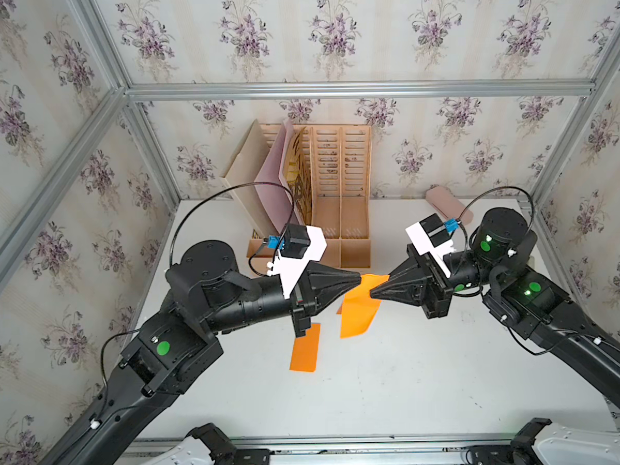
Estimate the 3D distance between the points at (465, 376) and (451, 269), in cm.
48.5
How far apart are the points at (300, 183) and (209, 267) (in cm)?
65.5
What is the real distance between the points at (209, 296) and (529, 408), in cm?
77.0
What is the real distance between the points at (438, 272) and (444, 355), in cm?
46.0
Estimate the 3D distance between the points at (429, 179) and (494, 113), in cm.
27.6
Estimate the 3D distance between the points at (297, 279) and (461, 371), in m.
0.61
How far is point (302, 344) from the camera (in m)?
0.92
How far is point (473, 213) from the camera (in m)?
1.17
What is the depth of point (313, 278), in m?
0.48
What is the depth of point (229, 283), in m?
0.41
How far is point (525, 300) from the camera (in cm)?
50.3
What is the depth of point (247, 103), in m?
1.03
